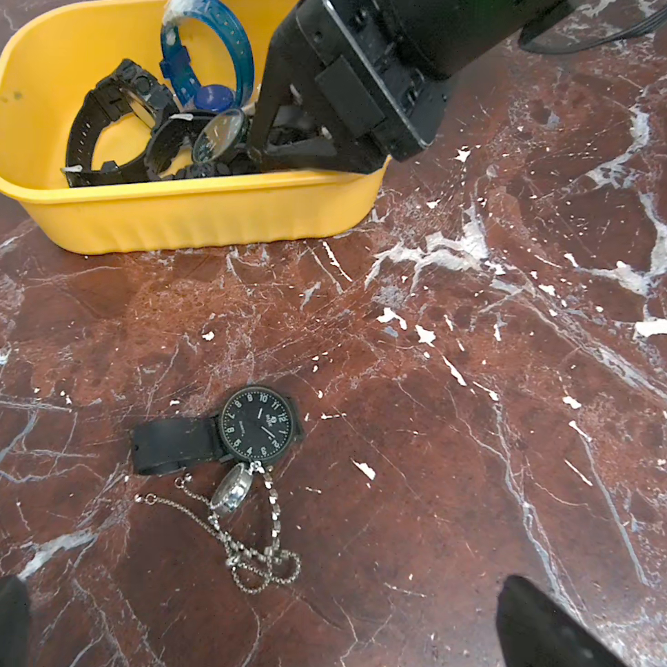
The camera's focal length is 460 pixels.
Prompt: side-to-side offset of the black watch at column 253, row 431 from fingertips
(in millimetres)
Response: 7 millimetres to the left

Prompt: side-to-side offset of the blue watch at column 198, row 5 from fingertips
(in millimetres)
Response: 42 millimetres to the left

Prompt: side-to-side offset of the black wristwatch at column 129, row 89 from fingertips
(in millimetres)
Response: 88 millimetres to the left

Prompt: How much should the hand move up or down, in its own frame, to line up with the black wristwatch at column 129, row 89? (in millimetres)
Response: 88 millimetres up

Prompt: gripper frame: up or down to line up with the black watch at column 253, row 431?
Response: down

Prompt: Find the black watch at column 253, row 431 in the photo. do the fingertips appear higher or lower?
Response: lower

